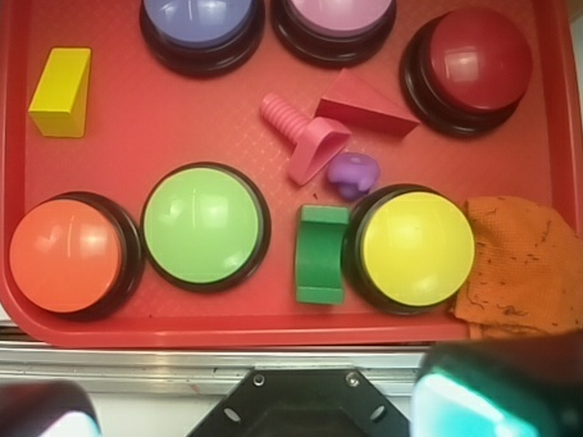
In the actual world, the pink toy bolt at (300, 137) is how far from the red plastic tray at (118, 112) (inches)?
They're about 5.1 in apart.

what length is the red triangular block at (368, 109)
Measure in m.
Estimated 0.058 m.

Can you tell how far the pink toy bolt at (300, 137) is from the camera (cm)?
26.1 cm, roughly.

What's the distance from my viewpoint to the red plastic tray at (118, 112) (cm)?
The depth is 29.1 cm.

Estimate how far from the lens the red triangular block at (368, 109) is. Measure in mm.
263 mm or so.

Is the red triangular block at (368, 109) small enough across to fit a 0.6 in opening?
No

